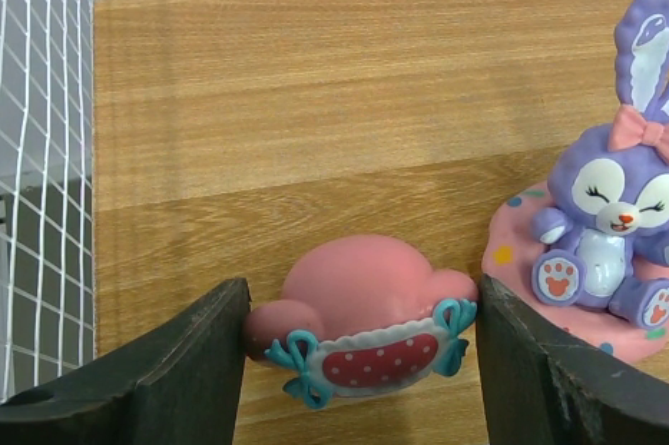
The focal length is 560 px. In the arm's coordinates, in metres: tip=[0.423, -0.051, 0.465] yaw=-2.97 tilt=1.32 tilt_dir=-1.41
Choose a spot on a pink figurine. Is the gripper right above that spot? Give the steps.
Pink figurine: pixel (367, 319)
Spot straight below the gripper: (360, 293)
Offset right in the image ≈ 0.001 m
Offset up in the image ≈ -0.012 m
Image right, in the arm's axes = (cos(yaw), sin(yaw)) = (cos(-2.97), sin(-2.97)) = (-0.985, -0.171)
Image up, in the arm's axes = (-sin(yaw), cos(yaw)) = (0.171, -0.985)
Move = offset right * image right + offset up * image up = 0.001 * (-0.985, -0.171) + (-0.012) * (0.171, -0.985) = (-0.003, 0.012) m
New position = tip + move = (0.423, -0.051) + (-0.003, 0.012) = (0.420, -0.039) m
Distance to move = sqrt((-0.003)^2 + 0.012^2) = 0.012 m
Lined up (within 0.02 m)? 0.012 < 0.02, so yes
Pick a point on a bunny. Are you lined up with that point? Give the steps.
Bunny: pixel (618, 183)
Spot straight below the gripper: (360, 293)
Offset right in the image ≈ 0.068 m
Offset up in the image ≈ 0.027 m
Image right, in the arm's axes = (cos(yaw), sin(yaw)) = (cos(-2.97), sin(-2.97)) = (-0.985, -0.171)
Image up, in the arm's axes = (-sin(yaw), cos(yaw)) = (0.171, -0.985)
Move = offset right * image right + offset up * image up = 0.068 * (-0.985, -0.171) + 0.027 * (0.171, -0.985) = (-0.062, -0.038) m
New position = tip + move = (0.423, -0.051) + (-0.062, -0.038) = (0.361, -0.089) m
Distance to move = sqrt((-0.062)^2 + (-0.038)^2) = 0.073 m
Lined up (within 0.02 m)? 0.073 >= 0.02, so no
